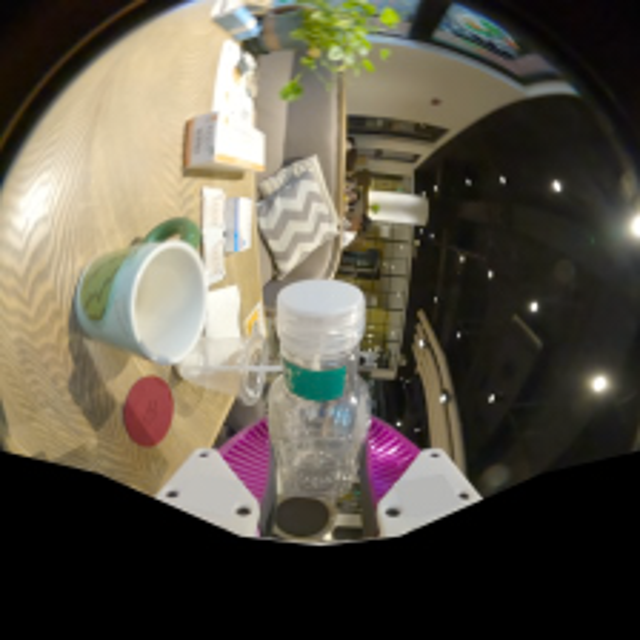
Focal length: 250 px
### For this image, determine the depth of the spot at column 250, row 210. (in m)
roughly 0.403 meters

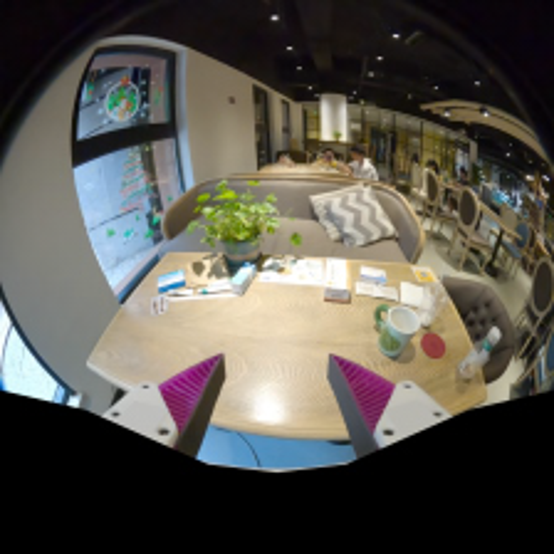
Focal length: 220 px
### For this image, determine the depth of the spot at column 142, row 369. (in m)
roughly 0.434 meters

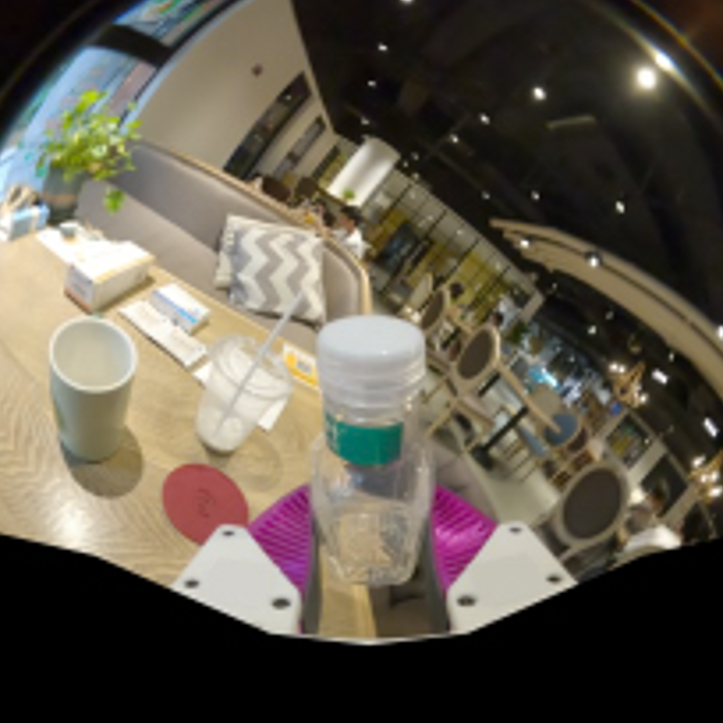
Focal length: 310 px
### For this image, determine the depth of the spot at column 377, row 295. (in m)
roughly 5.757 meters

